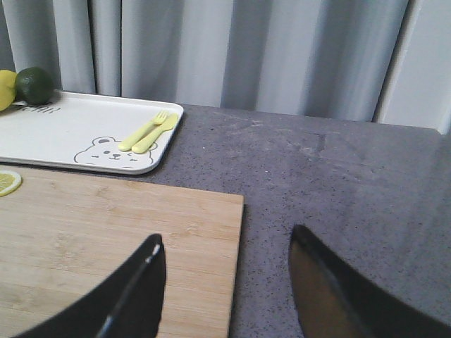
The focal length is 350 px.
What is the distance that the fingertips are from the wooden board located at column 71, row 227?
1) 44 cm 2) 30 cm
2)
